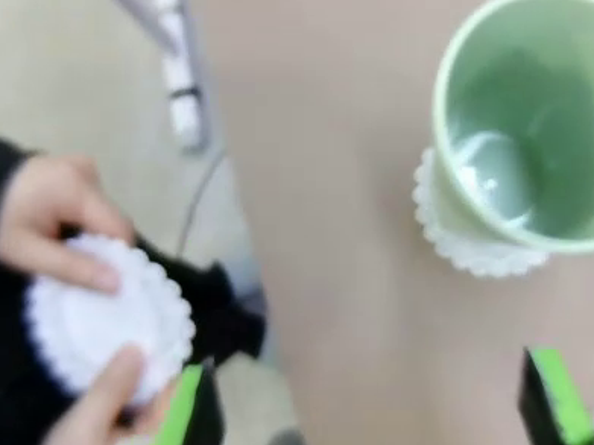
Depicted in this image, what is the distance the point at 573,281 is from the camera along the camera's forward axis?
0.975 ft

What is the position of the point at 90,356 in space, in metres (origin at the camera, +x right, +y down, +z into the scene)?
(-0.119, 0.078, 0.301)

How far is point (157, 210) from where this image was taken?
1.26 m

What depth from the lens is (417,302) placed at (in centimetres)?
31.1

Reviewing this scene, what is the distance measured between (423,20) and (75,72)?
1235mm

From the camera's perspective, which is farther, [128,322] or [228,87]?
[228,87]

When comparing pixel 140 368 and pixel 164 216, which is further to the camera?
pixel 164 216

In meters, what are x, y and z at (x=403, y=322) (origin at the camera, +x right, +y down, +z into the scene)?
(0.060, 0.058, 0.312)

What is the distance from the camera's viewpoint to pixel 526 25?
6.95 inches

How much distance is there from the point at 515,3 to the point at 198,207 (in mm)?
1123

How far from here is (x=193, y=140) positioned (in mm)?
1224

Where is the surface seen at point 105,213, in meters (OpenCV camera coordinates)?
(-0.106, -0.004, 0.295)

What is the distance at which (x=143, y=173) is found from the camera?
50.27 inches

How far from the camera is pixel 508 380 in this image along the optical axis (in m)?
0.30

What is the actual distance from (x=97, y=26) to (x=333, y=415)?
131.3cm

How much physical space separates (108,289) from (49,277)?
37mm

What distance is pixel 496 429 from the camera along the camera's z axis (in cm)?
29.9

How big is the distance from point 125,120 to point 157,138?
10.3 cm

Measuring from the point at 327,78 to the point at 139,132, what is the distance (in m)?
1.04

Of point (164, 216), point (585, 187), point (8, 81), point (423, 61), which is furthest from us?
point (8, 81)

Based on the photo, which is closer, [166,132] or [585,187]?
[585,187]

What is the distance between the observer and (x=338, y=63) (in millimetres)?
329

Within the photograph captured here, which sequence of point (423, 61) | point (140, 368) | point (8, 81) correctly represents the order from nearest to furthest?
point (140, 368) → point (423, 61) → point (8, 81)
